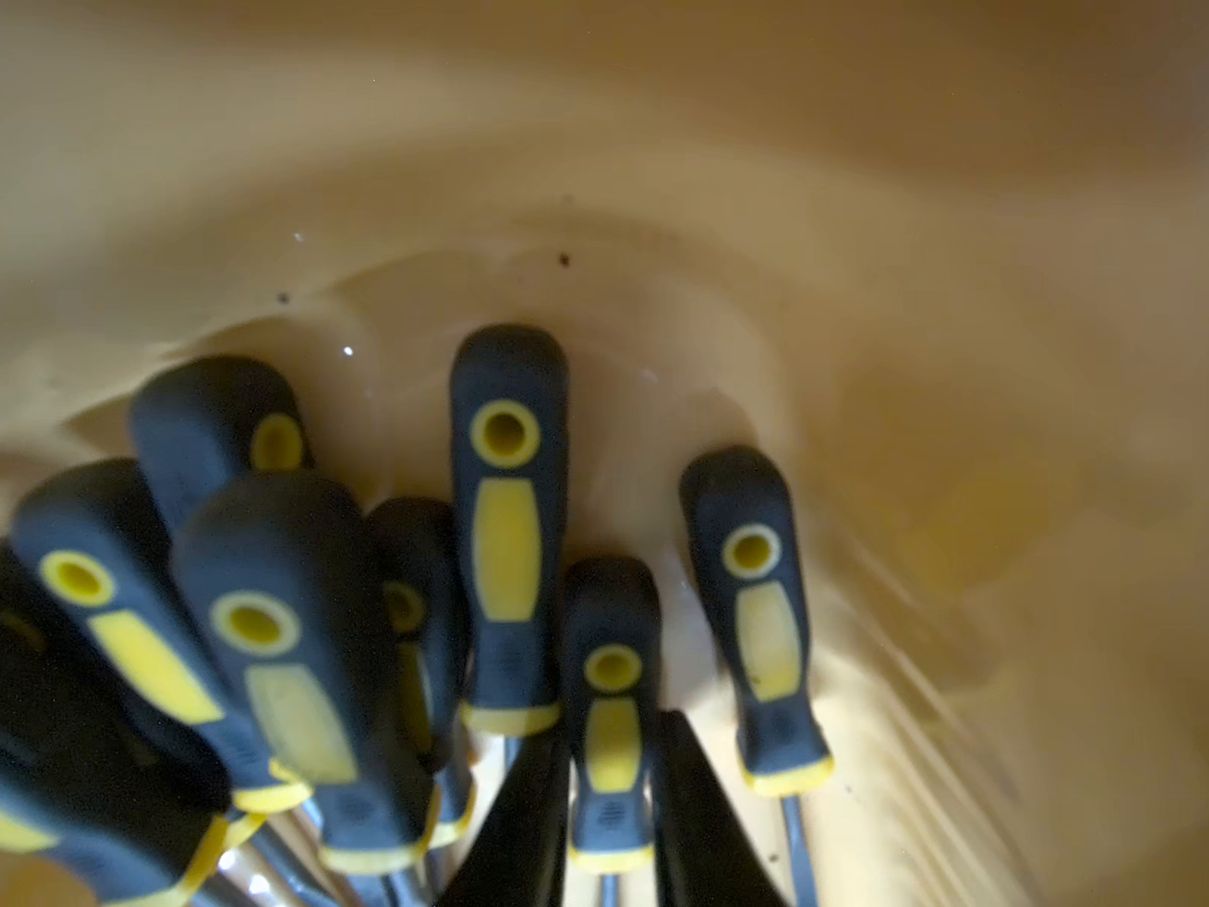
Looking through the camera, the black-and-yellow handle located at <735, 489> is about 7.1 cm away.
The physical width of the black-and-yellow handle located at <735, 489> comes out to 1.5 cm.
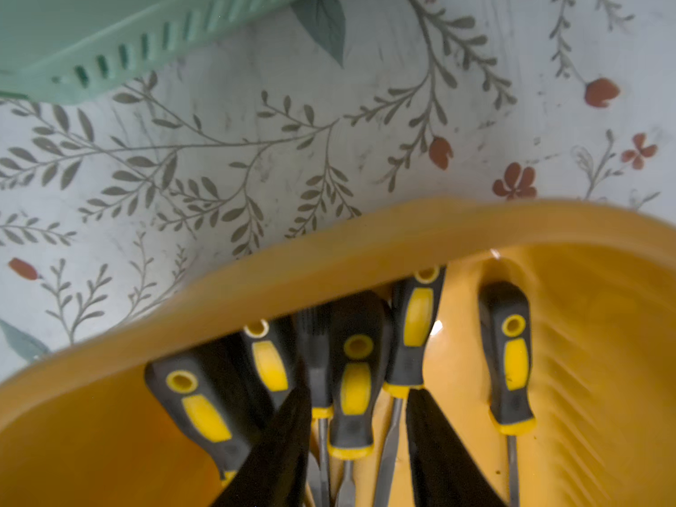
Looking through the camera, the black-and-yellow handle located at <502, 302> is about 10.8 cm away.
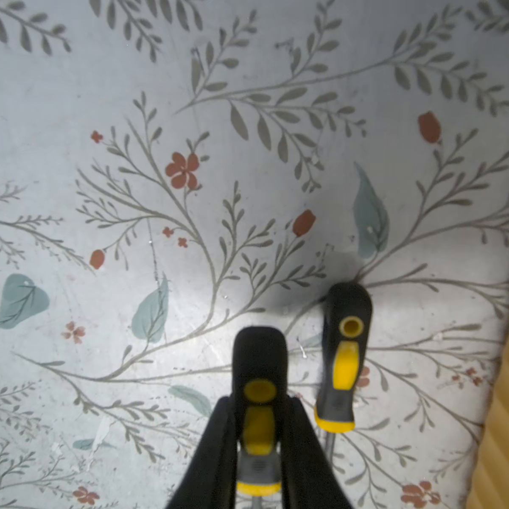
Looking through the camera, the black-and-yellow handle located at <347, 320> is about 10.0 cm away.
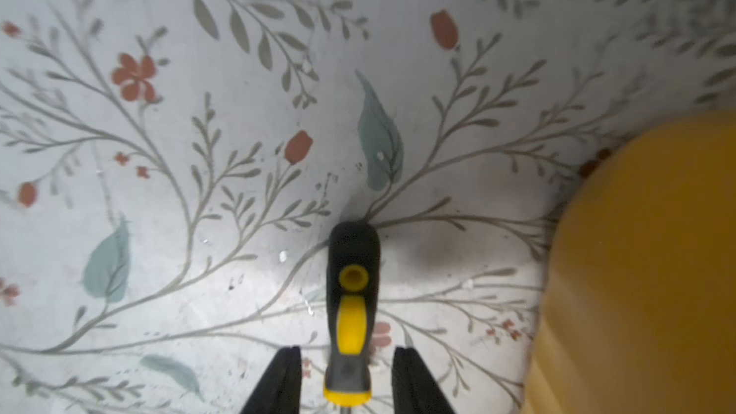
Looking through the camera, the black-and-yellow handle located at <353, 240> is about 9.4 cm away.
